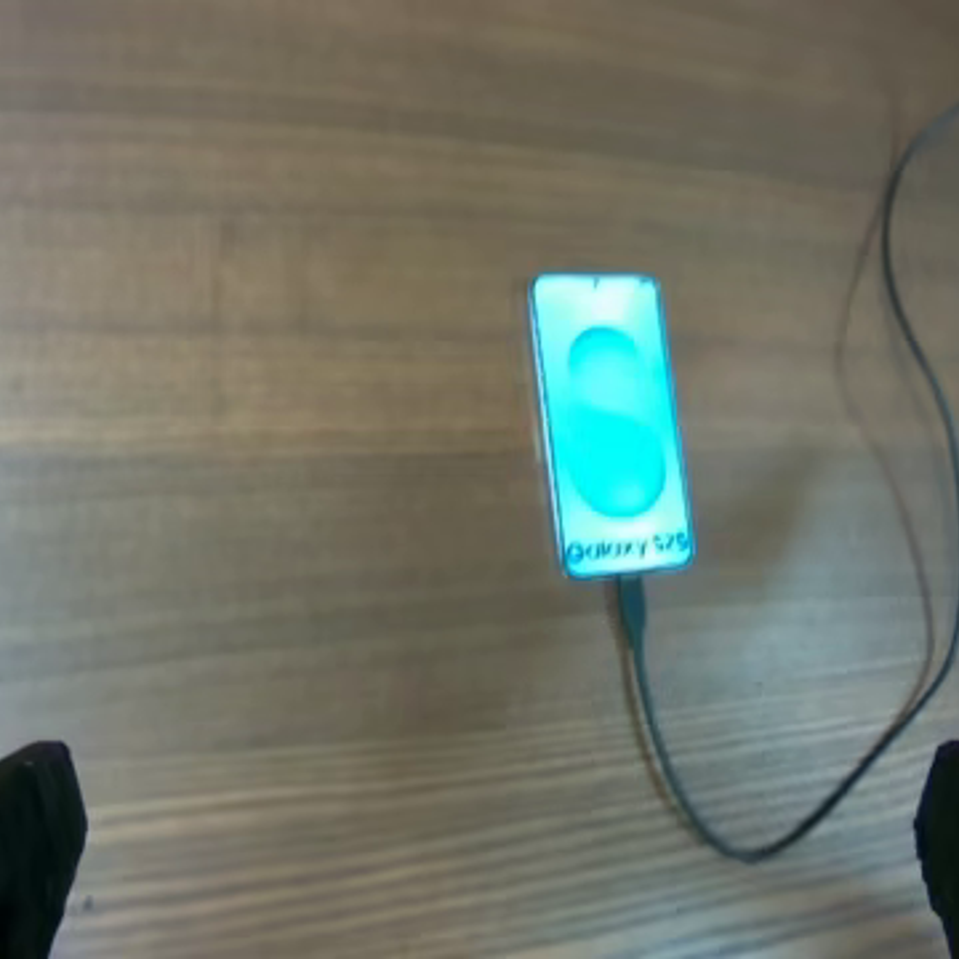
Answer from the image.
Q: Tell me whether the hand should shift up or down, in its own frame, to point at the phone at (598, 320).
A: Down
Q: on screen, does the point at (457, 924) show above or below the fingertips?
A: Below
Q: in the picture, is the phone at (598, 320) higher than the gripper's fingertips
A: Yes
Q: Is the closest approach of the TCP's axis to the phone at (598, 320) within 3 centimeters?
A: No
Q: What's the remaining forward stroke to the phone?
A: Approximately 34.2 centimeters
